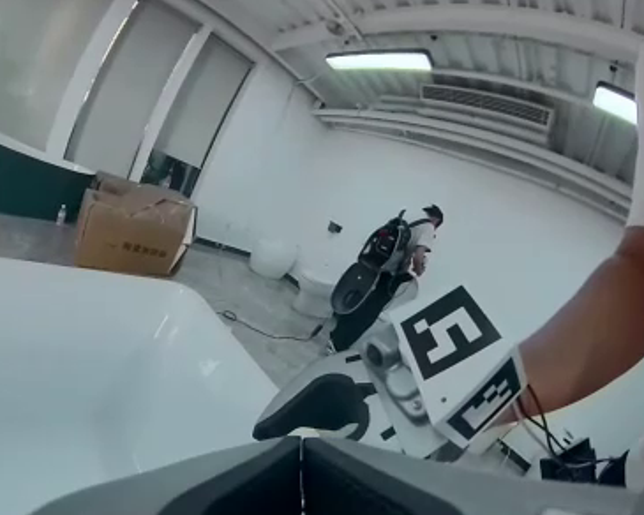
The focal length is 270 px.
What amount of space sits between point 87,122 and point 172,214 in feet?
6.290

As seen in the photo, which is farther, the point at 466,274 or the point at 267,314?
the point at 466,274

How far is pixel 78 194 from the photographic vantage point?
2025 millimetres

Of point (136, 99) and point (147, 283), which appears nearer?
point (147, 283)

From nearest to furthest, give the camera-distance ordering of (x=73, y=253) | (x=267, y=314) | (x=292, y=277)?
(x=73, y=253) → (x=267, y=314) → (x=292, y=277)

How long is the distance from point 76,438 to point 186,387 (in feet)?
1.323

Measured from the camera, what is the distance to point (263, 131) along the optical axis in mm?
3853

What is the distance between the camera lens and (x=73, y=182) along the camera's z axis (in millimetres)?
1925

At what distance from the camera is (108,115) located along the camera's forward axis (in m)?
2.434

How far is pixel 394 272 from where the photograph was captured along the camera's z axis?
7.063 ft

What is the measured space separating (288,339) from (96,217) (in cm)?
177.8

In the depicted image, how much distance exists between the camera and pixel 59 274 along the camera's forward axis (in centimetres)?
52.1

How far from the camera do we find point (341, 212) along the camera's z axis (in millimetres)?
3987

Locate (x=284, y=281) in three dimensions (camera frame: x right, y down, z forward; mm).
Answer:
(-575, 363, 4116)

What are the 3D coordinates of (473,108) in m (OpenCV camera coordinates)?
(1.494, -1.521, 2.403)

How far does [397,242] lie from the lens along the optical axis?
214.9 cm

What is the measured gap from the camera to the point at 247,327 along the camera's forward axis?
81.17 inches

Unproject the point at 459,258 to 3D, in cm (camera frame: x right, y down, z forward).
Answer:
(159.5, -2.8, 297.0)

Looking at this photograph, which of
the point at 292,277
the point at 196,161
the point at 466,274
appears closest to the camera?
the point at 466,274

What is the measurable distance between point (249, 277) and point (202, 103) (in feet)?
7.873

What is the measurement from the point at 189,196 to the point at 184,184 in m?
0.187

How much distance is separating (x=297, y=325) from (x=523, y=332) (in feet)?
7.918

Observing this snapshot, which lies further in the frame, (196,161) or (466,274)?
(196,161)
